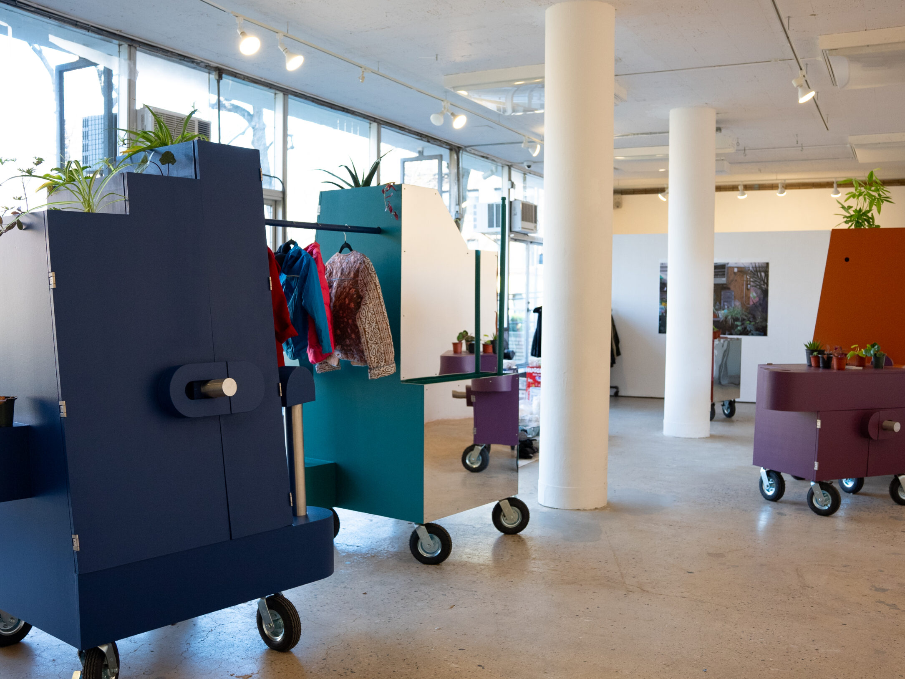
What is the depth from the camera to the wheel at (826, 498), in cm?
561.2
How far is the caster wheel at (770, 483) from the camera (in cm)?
612.8
